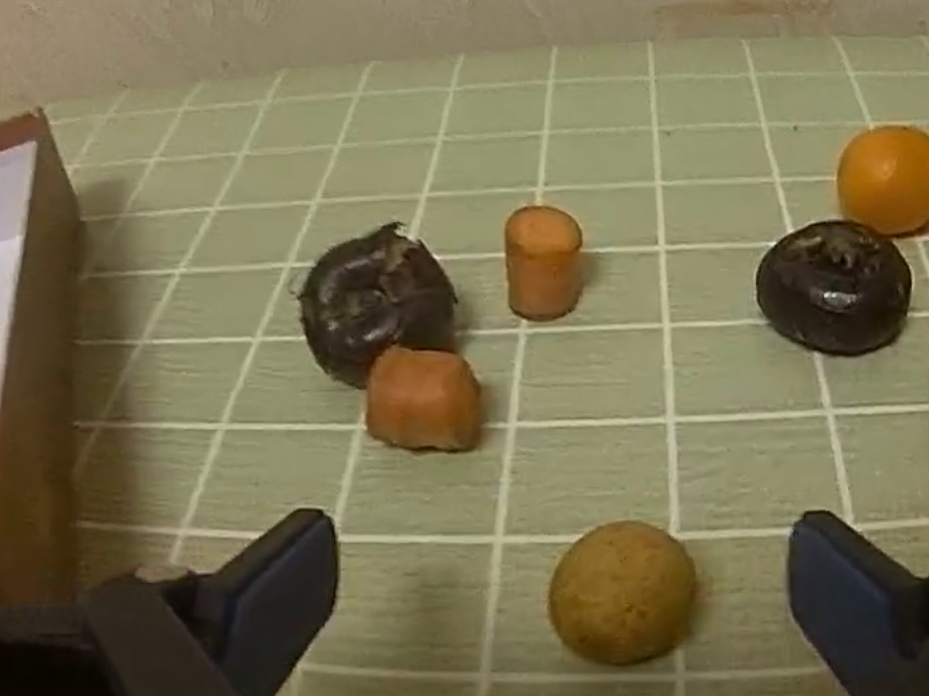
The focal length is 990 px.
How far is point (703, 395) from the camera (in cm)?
23.1
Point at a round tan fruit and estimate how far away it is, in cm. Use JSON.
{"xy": [622, 590], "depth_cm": 16.7}
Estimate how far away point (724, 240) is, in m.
0.280
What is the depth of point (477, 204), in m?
0.304
